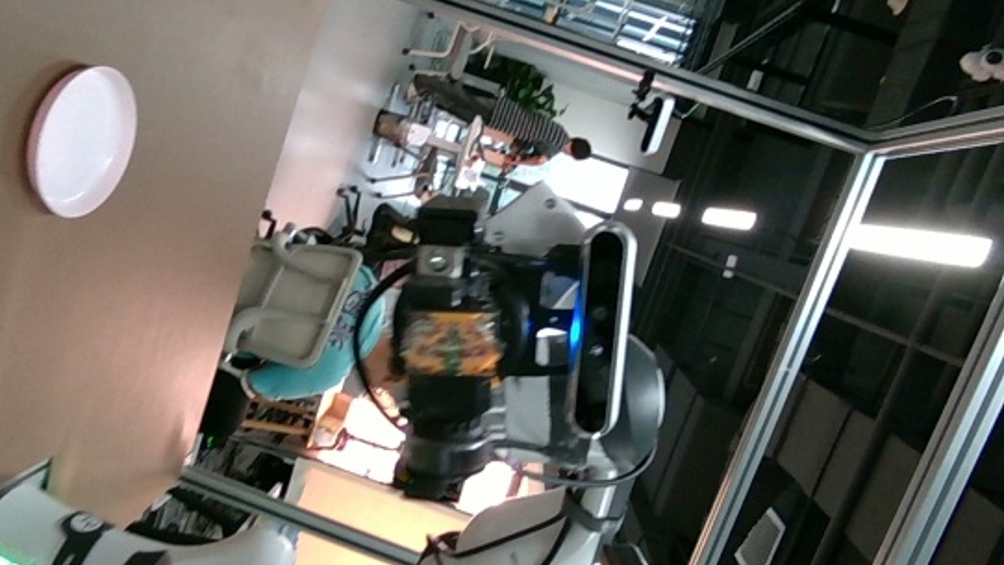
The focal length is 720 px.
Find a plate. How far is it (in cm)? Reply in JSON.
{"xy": [84, 126], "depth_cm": 84.4}
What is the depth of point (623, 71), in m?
1.458
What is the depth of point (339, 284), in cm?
267.1
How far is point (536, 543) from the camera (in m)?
0.658
